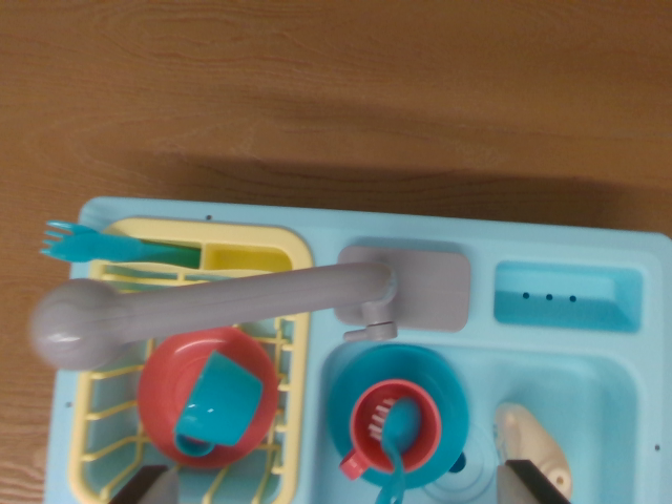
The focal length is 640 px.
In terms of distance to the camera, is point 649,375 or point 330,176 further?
point 330,176

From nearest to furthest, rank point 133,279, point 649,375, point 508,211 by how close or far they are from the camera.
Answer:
point 649,375, point 133,279, point 508,211

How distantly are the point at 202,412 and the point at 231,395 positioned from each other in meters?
0.020

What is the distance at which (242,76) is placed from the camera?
0.526 meters

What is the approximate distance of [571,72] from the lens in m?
0.520

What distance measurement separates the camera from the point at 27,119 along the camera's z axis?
1.735 ft

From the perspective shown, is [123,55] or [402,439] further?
[123,55]

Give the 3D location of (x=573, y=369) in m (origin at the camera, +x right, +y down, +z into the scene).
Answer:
(0.168, 0.080, 0.466)

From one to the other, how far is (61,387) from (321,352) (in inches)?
6.53

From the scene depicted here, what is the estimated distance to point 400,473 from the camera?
39.9 cm

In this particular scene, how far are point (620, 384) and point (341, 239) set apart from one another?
20.8 cm

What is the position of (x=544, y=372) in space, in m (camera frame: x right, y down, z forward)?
(0.148, 0.083, 0.468)

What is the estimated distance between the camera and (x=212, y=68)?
1.731 feet

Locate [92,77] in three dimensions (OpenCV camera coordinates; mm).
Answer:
(-203, -149, 530)

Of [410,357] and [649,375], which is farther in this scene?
[410,357]

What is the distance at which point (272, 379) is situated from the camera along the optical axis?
442mm

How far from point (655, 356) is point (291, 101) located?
0.326 m

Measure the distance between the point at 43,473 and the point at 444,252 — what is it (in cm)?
35.7

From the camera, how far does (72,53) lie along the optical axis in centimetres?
53.3

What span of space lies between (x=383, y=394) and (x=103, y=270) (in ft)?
0.667

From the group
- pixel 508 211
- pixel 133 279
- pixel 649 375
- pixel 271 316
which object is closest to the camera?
pixel 271 316

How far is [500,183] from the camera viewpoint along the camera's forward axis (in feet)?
1.687

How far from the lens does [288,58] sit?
52.7 cm
